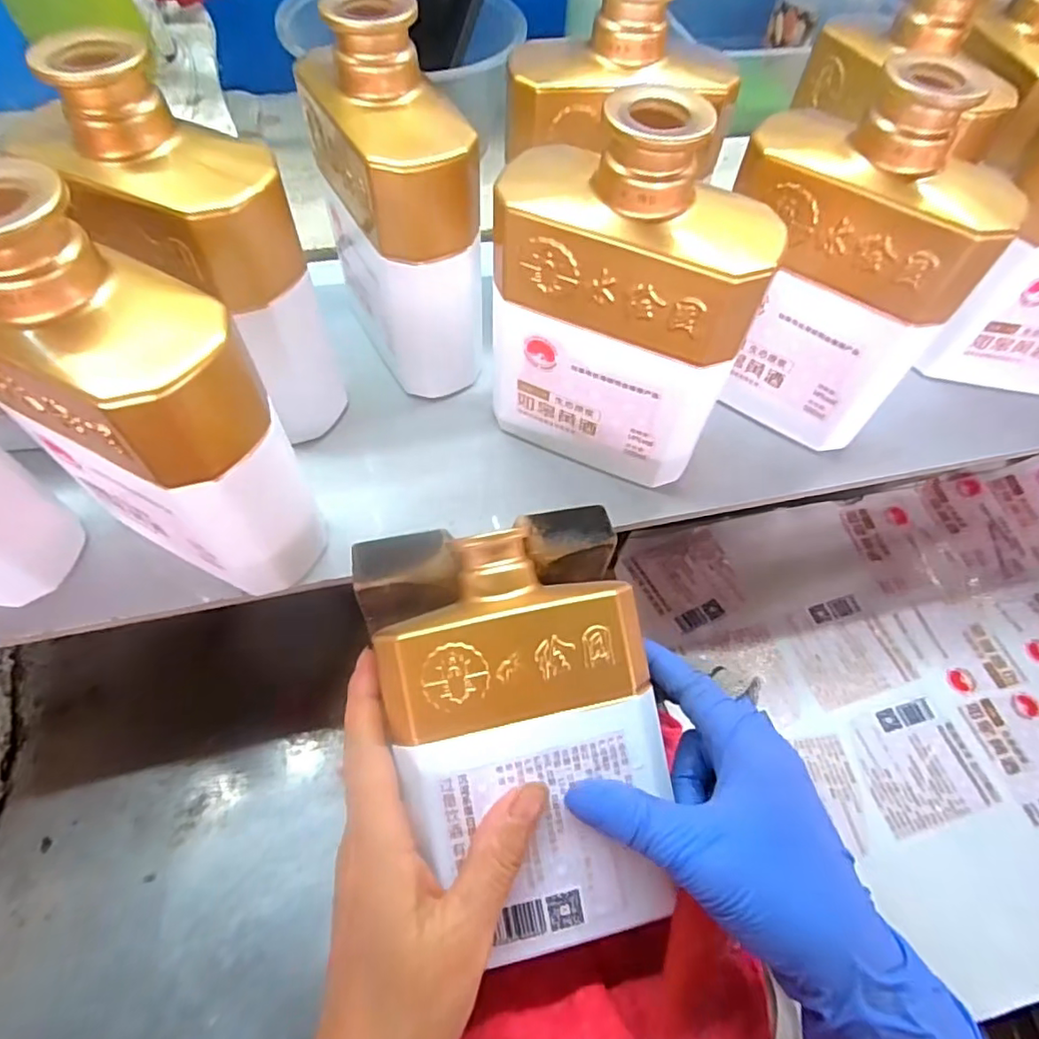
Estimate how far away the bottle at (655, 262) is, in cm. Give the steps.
Edges: (637, 86), (640, 485)
Real span ≈ 17.8 cm
Apparent span = √((640 − 637)² + (485 − 86)²) = 399 px
Focal length ≈ 600 px
Depth = focal length × real span / apparent span = 600 × 17.8 / 399 = 26.8 cm
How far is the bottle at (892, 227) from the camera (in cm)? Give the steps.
Edges: (978, 74), (720, 400)
Real span ≈ 19.8 cm
Apparent span = √((978 − 720)² + (400 − 74)²) = 416 px
Depth = focal length × real span / apparent span = 600 × 19.8 / 416 = 28.6 cm
